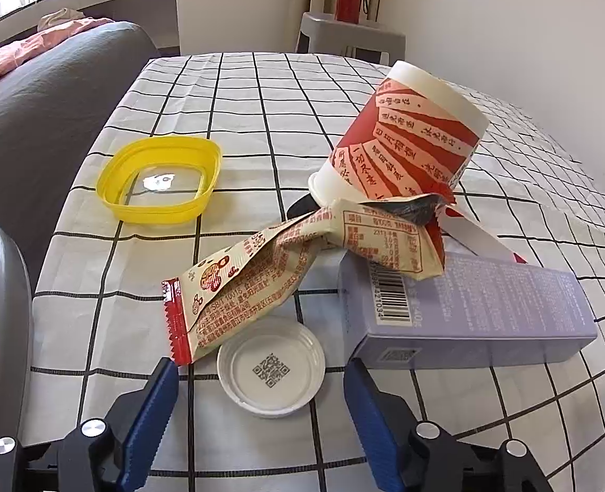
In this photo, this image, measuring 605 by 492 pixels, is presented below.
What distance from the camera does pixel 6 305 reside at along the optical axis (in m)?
0.09

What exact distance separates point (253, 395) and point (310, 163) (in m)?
0.16

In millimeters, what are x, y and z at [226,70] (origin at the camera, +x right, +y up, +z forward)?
(-88, 228, 362)

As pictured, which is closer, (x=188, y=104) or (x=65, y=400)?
(x=65, y=400)

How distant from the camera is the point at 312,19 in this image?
2.515ft

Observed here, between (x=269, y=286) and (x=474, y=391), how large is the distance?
0.11 metres

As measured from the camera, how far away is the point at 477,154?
28.5 cm

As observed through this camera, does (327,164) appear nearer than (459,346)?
No

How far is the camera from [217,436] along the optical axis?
0.10 m

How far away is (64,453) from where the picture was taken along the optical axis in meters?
0.05

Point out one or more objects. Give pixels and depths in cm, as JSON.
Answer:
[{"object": "crumpled snack wrapper", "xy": [258, 268], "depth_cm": 11.2}, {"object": "grey perforated waste basket", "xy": [2, 268], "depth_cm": 10.5}, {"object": "tipped red-and-white paper cup", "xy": [404, 145], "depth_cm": 12.6}, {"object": "purple carton", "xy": [468, 306], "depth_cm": 11.6}, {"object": "round white lid", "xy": [269, 372], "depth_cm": 11.9}, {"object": "yellow plastic lid", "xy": [159, 178], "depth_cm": 18.9}]

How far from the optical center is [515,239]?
20.4 cm

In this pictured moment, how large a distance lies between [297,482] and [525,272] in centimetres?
14.4

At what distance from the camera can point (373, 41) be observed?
77.7 centimetres

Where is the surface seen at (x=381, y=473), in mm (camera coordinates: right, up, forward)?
(23, -59, 69)

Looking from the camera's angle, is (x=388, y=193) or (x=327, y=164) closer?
(x=388, y=193)

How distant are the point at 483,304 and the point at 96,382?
161mm

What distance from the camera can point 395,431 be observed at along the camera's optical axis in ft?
0.24
